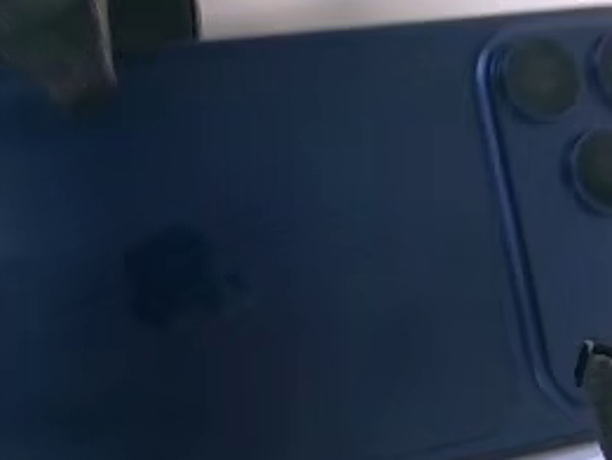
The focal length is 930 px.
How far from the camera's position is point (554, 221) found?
161mm

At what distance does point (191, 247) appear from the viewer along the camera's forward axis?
13.4 cm

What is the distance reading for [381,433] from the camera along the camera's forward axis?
0.140 m

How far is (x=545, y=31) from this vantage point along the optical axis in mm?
169

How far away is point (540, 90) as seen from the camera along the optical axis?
0.542 feet

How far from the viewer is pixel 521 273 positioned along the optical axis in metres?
0.155

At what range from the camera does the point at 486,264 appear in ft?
0.504

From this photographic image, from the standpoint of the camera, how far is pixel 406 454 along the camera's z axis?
0.141 m
